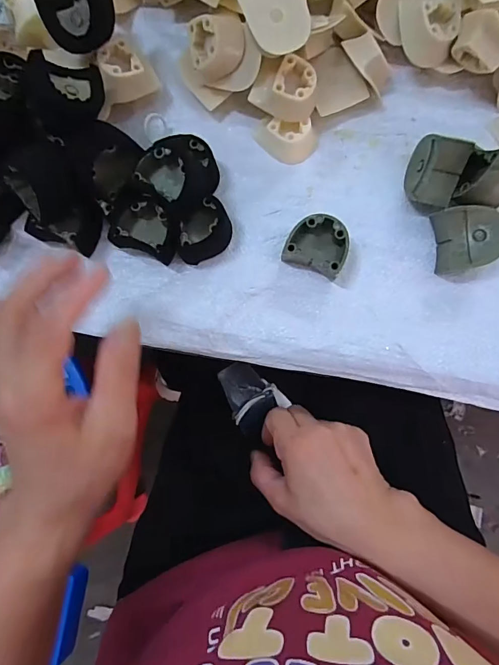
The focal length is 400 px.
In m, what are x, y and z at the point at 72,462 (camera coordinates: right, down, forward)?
(-0.087, 0.064, 0.195)

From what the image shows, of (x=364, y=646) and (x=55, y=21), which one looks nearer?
(x=364, y=646)

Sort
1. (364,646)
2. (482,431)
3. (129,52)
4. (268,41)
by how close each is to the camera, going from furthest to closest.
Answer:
(482,431) > (129,52) > (268,41) > (364,646)

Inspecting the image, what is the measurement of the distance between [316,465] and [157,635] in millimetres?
164

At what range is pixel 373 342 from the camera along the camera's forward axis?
1.025 ft

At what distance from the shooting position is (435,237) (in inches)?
12.51

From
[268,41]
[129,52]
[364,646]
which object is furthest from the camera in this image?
[129,52]

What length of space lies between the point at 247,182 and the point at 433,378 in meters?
0.212

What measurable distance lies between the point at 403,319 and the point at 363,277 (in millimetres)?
44

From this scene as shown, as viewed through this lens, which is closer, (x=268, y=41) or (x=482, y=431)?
(x=268, y=41)

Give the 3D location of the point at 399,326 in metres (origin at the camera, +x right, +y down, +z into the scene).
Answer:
(0.113, -0.005, 0.313)

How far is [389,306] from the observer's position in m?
0.315

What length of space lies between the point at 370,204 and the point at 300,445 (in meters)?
0.196

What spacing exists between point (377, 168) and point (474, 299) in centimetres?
12.7

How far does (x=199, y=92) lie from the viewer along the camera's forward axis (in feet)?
1.065

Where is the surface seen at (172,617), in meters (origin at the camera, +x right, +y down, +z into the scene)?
(-0.056, 0.206, 0.292)

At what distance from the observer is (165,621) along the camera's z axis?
0.960ft

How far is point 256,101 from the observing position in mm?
305

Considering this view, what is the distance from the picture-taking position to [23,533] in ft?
0.666

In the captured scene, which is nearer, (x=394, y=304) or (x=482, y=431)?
(x=394, y=304)

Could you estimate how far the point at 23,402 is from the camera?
0.181 metres

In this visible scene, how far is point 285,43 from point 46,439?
28.9 centimetres

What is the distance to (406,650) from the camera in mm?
185
